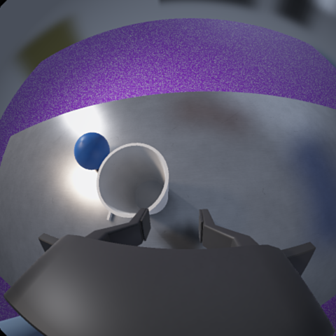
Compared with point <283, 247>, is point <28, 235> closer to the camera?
nope
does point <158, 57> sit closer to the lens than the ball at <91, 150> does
nope
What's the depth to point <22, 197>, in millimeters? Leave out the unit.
261
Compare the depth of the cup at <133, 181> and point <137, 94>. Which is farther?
point <137, 94>
